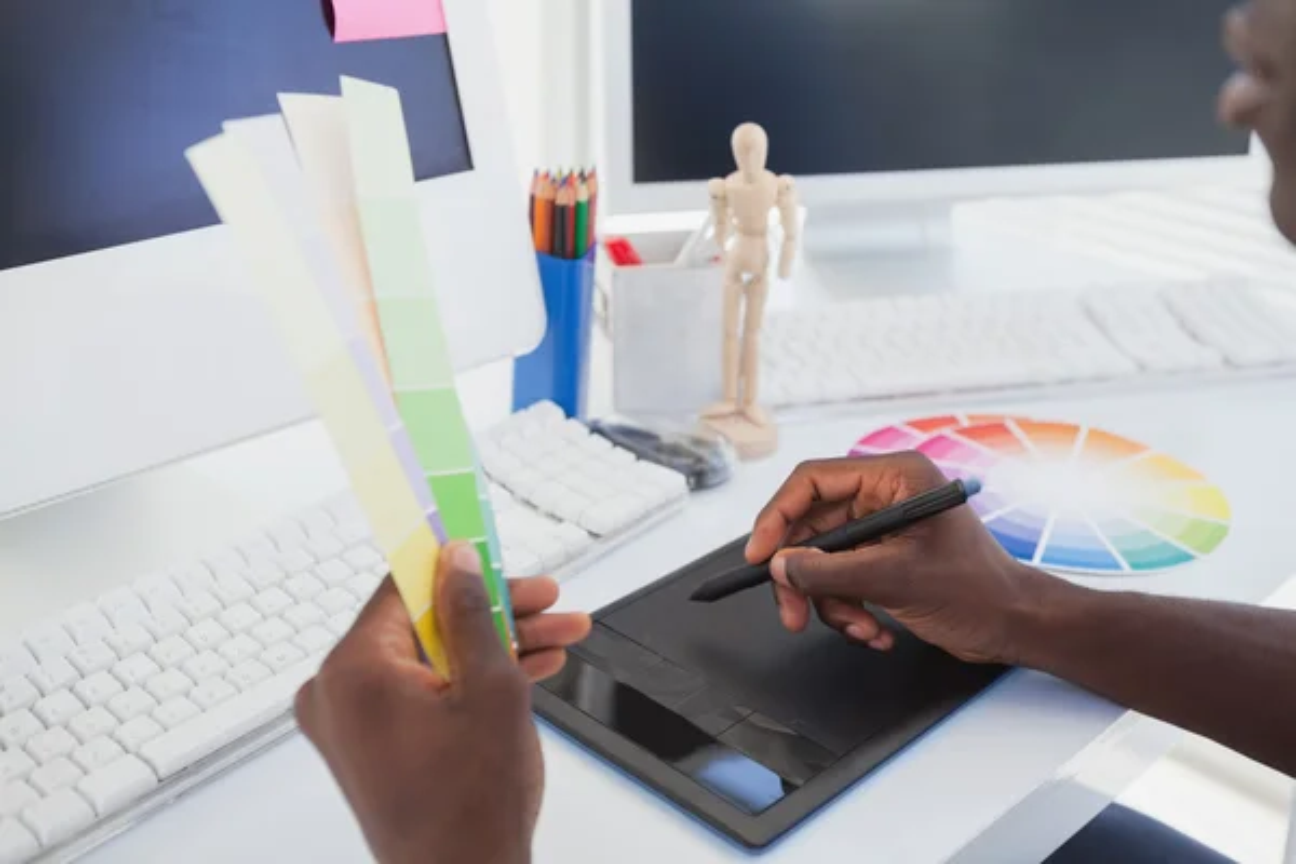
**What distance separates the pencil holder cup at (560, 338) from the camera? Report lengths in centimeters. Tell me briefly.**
122.4 cm.

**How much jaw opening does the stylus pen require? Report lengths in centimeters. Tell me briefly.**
Just about 1.1 cm.

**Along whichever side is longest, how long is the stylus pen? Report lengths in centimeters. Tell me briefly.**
Best guess, 15.2 cm.

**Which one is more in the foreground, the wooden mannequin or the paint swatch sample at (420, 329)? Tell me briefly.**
The paint swatch sample, I think.

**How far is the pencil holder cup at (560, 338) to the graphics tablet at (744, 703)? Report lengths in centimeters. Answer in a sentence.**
The distance is about 34.2 cm.

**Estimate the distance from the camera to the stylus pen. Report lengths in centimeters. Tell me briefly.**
Looks like 100.1 cm.

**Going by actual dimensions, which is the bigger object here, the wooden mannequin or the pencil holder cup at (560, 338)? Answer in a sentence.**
It'd be the wooden mannequin.

